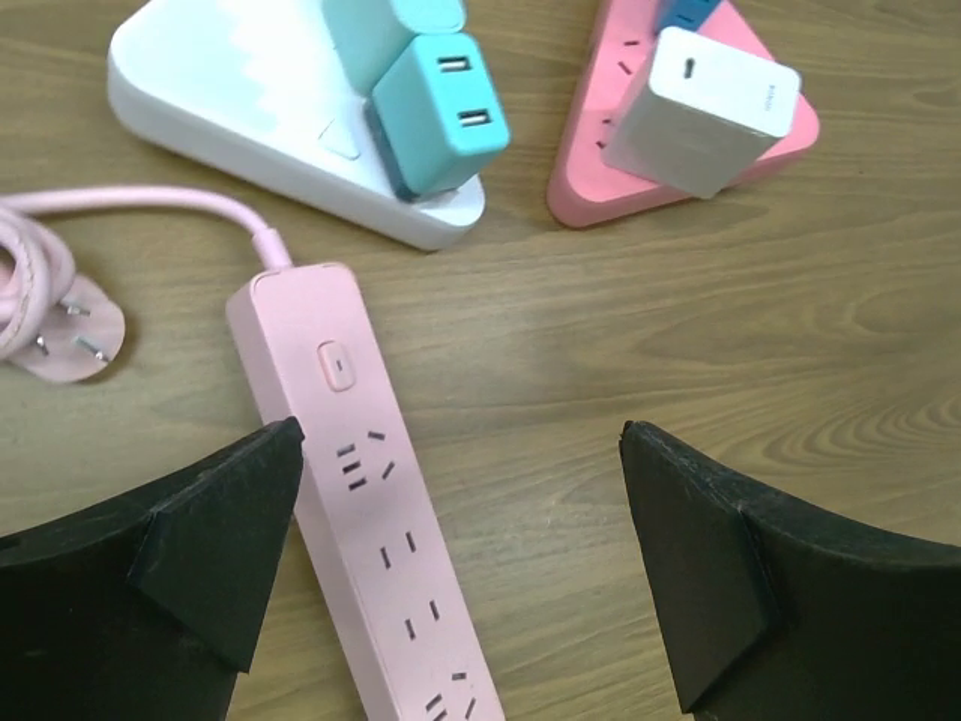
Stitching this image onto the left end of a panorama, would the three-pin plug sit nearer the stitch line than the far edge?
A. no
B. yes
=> A. no
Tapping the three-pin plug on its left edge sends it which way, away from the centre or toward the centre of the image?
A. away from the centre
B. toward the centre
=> B. toward the centre
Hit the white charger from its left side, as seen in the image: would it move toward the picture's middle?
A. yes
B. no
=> B. no
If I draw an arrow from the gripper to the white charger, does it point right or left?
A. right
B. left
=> A. right
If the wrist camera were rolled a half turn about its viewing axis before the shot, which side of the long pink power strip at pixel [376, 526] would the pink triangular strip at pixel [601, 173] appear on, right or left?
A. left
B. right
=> A. left
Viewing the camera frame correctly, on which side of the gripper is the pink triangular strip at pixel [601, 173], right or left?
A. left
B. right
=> B. right
